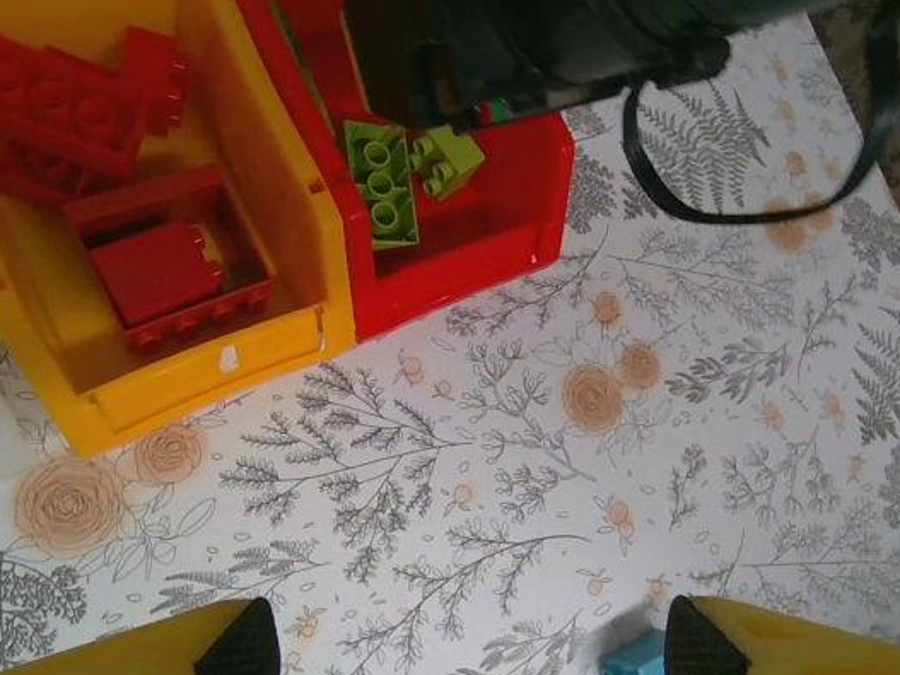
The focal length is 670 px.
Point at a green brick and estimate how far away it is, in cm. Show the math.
Location: (378, 154)
Edges: (373, 123), (389, 247)
Span in pixels = √((389 − 373)² + (247 − 123)²) = 125 px
Physical span ≈ 6.3 cm
Depth = focal length × physical span ÷ span in pixels = 670 × 6.3 ÷ 125 = 33.8 cm
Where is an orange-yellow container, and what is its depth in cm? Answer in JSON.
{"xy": [105, 393], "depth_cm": 24.1}
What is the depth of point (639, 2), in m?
0.150
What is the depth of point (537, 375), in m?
0.366
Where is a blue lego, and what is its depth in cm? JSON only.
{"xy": [632, 667], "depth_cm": 32.3}
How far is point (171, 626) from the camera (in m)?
0.081
